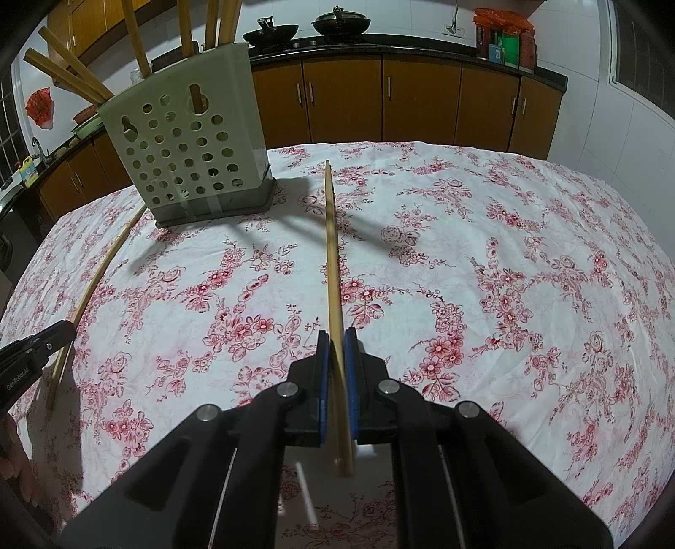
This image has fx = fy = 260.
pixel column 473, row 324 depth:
13cm.
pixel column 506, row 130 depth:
109cm.
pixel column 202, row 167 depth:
18cm.
